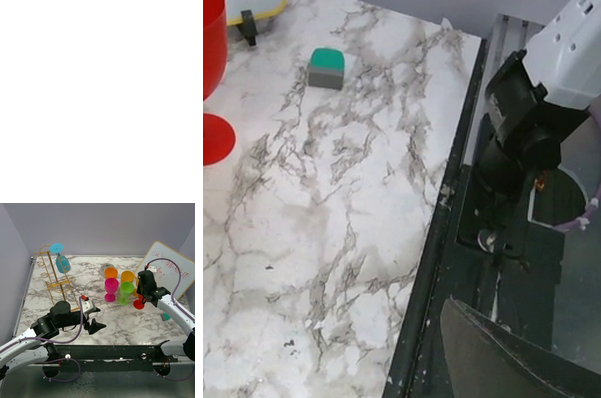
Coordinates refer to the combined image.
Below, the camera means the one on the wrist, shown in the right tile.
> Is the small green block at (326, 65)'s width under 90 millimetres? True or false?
True.
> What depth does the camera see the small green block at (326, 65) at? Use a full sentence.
From the lens, the small green block at (326, 65) is about 0.564 metres away.
